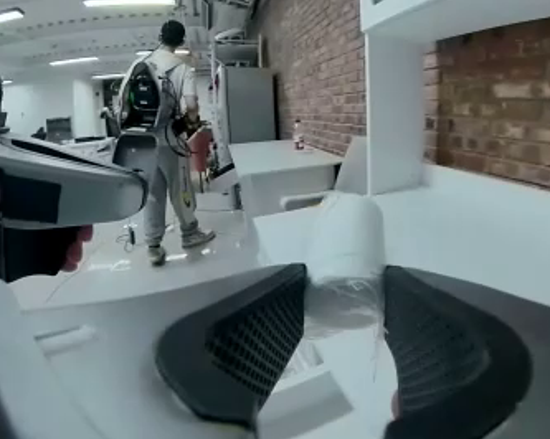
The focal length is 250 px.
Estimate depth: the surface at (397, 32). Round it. Depth: 51 centimeters.
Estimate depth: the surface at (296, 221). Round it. Depth: 63 centimeters.
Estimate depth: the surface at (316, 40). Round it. Depth: 144 centimeters.
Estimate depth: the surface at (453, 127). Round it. Depth: 65 centimeters.
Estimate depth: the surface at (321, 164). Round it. Depth: 130 centimeters.
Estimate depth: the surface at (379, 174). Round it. Depth: 71 centimeters.
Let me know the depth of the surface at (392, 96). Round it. The depth is 63 centimeters.
